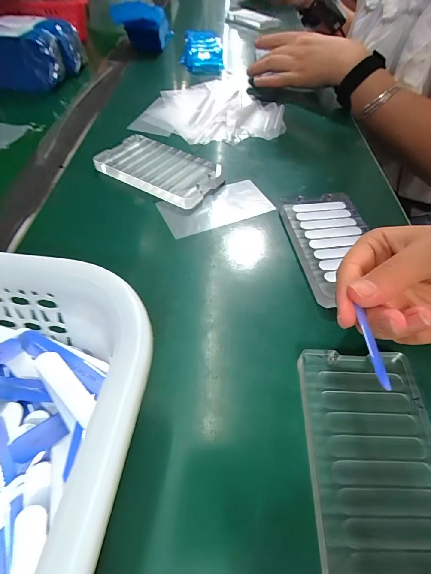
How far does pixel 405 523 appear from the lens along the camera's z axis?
13.5 centimetres

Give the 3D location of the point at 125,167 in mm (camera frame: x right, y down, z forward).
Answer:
(-87, -120, 315)

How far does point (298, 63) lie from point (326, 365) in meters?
0.453

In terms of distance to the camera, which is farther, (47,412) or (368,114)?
(368,114)

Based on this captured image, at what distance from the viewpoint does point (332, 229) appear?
10.29 inches

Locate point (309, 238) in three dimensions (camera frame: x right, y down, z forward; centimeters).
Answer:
(8.3, -4.2, 25.8)

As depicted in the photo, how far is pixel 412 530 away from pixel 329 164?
1.619 ft

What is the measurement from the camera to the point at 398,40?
0.406 m

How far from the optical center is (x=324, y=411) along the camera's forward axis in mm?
167

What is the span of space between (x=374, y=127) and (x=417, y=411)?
392 millimetres

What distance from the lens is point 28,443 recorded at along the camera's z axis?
0.423ft

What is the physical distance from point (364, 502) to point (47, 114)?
593 mm

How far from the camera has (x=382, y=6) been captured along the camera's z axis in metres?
0.454

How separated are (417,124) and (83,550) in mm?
511

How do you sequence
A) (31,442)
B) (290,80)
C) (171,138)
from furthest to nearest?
(290,80) → (171,138) → (31,442)

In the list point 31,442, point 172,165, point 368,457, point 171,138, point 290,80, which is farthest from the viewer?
point 290,80

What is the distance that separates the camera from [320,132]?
17.52 inches

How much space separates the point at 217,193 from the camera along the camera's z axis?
12.12 inches

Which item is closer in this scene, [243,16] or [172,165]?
[172,165]

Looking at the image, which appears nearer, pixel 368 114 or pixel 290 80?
pixel 368 114

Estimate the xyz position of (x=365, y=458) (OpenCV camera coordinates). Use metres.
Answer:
(0.079, 0.089, 0.152)

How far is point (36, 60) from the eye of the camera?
0.446 metres

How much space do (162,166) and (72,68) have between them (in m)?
0.320
